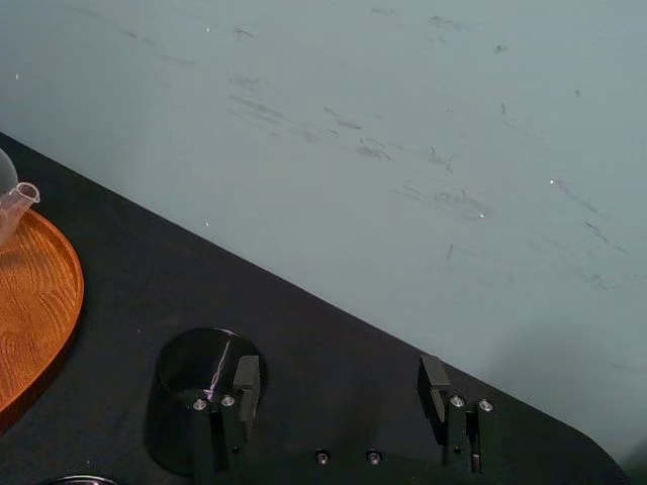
**How much farther off is the spot at pixel x=42, y=58 than the spot at pixel x=318, y=124? Round it.**
Approx. 3 inches

**Is the spot at pixel x=509, y=289 at a shallower depth than the spot at pixel x=507, y=95? Reply YES or NO.**
NO

**What distance is the spot at pixel x=119, y=458 from the camera at? Round it.**
Approx. 9 inches

**Can you estimate how far the spot at pixel x=318, y=124 is from the spot at pixel x=119, y=458? Round it.**
Approx. 12 inches

**Determine whether the spot at pixel x=186, y=470 is located at a distance greater than 20 inches from the camera. Reply YES or NO.**
NO

**Is the spot at pixel x=124, y=183 more than 40 inches from where the picture was taken? Reply YES or NO.**
NO

